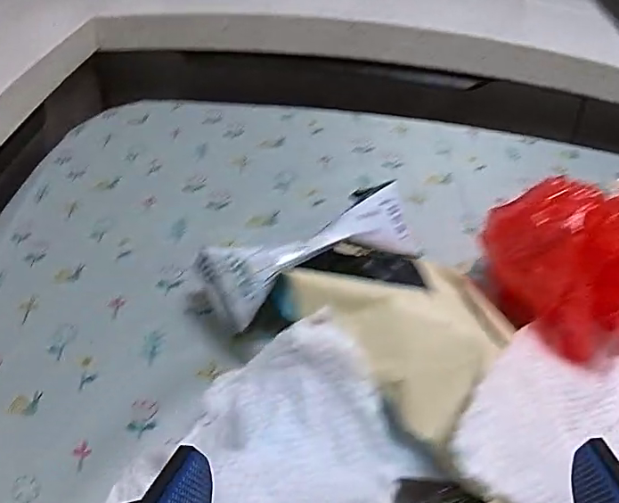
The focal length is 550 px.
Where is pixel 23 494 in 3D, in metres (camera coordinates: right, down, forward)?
(-0.144, 0.113, 0.223)

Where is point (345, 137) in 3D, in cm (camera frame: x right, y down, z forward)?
(2.8, -9.3, 44.3)

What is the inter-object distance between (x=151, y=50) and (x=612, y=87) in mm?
451

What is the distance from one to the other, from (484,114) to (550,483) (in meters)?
0.411

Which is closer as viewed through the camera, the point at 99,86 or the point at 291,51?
the point at 291,51

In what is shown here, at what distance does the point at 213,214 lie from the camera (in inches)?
14.65

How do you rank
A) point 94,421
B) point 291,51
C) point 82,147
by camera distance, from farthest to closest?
point 291,51 → point 82,147 → point 94,421

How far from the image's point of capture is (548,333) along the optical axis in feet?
0.722

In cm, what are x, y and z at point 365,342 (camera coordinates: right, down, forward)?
(2.1, 3.5, 20.5)

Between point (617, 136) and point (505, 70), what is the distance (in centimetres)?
14.7

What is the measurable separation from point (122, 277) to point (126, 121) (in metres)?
0.204

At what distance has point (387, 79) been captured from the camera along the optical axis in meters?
0.496

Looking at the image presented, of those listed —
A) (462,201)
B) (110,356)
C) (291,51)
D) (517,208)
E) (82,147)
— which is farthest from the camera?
(291,51)

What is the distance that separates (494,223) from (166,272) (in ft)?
0.657

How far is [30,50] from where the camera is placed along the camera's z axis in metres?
0.432

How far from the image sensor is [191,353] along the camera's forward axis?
286mm

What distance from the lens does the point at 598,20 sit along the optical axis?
545 millimetres

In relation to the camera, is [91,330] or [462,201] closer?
[91,330]

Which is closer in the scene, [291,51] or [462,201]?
[462,201]

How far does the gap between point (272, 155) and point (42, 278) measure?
19.6cm

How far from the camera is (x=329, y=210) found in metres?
0.374

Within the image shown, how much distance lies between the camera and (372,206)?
28.3 centimetres

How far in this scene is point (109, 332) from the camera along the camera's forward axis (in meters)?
0.298
